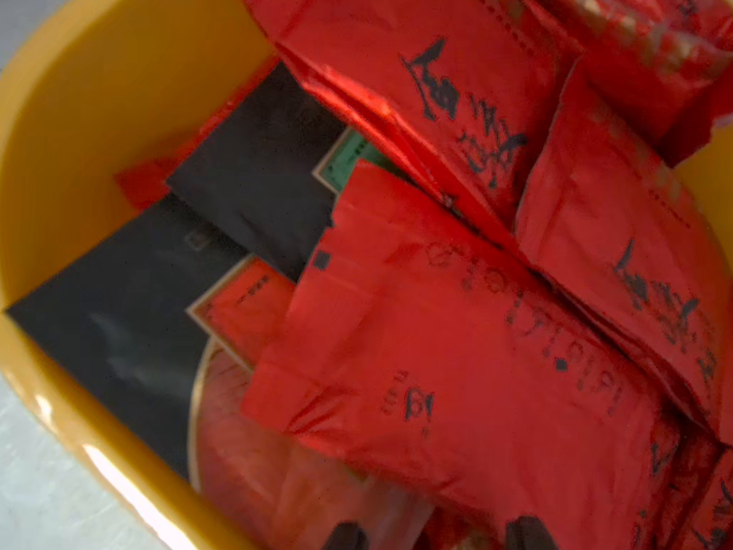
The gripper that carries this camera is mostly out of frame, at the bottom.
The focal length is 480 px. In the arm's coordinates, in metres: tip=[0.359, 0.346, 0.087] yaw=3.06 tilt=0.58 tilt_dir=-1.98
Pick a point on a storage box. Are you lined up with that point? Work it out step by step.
Storage box: at (57, 79)
Spot straight below the gripper: (424, 514)
Offset right in the image: about -0.072 m
Offset up in the image: about 0.082 m
Image right, in the arm's axes = (cos(yaw), sin(yaw)) = (cos(3.06), sin(3.06)) = (-0.997, 0.082)
Image up, in the arm's axes = (-sin(yaw), cos(yaw)) = (-0.082, -0.997)
Move = offset right * image right + offset up * image up = -0.072 * (-0.997, 0.082) + 0.082 * (-0.082, -0.997) = (0.065, -0.088) m
Target = tip + move = (0.359, 0.346) + (0.065, -0.088) = (0.424, 0.258) m
Length of the move = sqrt(0.065^2 + (-0.088)^2) = 0.109 m
Lined up (within 0.02 m)? 0.109 >= 0.02, so no
